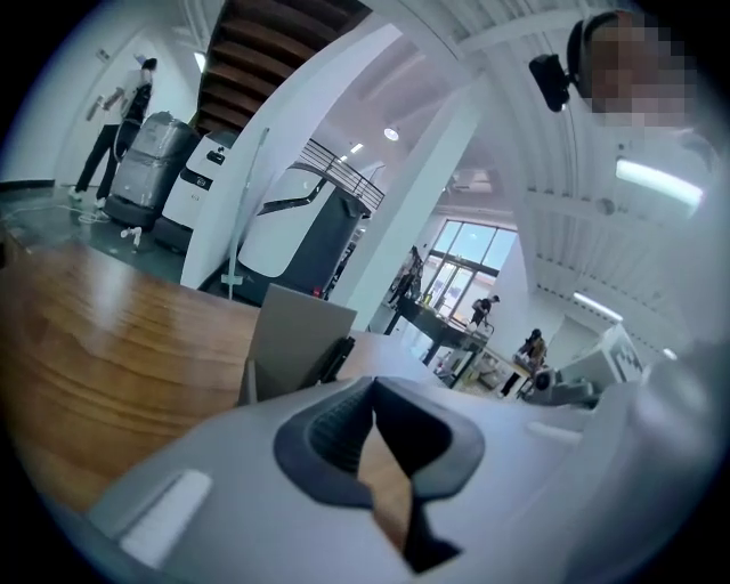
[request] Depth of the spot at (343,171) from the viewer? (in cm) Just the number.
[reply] 587.4
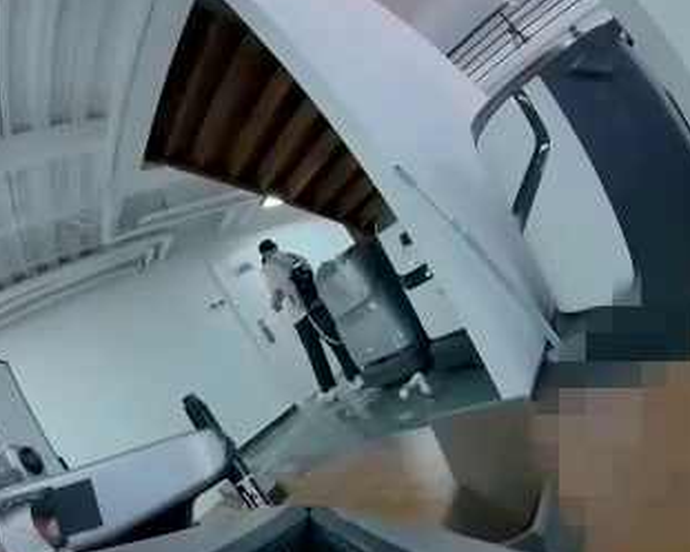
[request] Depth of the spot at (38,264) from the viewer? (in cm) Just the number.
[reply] 243.3
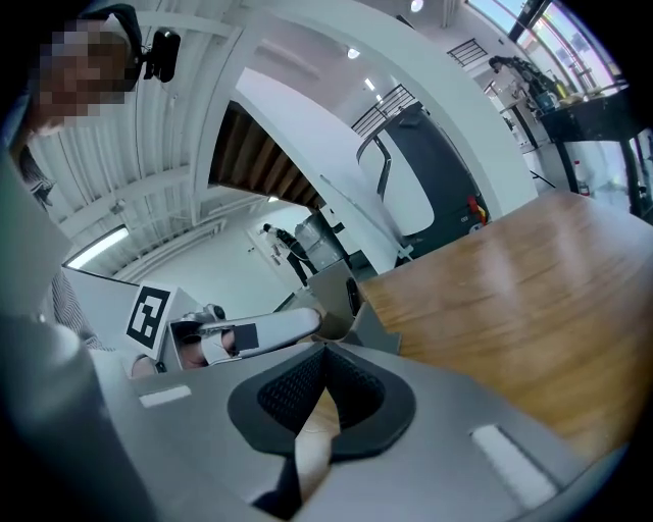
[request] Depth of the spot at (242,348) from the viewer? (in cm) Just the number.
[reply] 10.4
